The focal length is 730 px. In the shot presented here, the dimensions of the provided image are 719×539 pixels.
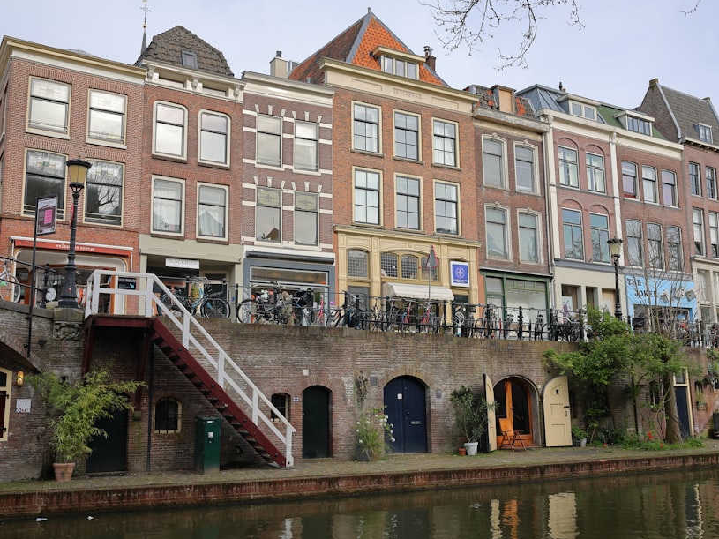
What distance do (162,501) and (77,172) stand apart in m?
6.89

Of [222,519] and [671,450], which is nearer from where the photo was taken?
[222,519]

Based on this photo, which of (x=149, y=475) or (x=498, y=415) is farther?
(x=498, y=415)

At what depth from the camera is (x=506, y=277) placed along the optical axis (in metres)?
29.1

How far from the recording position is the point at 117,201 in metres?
22.4

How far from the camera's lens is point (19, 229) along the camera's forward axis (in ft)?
67.9

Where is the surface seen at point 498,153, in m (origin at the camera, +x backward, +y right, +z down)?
(-30.22, 5.74, -4.82)

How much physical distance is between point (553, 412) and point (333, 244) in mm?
9186

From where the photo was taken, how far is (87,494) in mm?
12963

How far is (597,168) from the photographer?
108ft

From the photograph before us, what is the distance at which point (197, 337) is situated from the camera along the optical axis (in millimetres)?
17362

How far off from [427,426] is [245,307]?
6355 mm

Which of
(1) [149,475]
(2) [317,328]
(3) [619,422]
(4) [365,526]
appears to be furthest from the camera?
(3) [619,422]

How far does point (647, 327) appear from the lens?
2335cm

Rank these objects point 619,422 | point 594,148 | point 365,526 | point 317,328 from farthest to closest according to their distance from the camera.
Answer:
point 594,148
point 619,422
point 317,328
point 365,526

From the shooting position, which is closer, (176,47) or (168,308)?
(168,308)

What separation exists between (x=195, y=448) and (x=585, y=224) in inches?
829

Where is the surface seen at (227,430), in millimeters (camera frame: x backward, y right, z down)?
(-17456, -3176, 3875)

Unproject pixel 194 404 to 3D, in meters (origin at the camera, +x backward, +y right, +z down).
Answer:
(-17.30, -3.92, 3.21)

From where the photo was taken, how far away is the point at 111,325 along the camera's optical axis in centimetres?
1537

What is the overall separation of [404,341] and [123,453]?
817cm

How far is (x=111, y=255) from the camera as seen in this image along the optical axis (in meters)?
22.0

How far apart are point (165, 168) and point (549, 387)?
552 inches
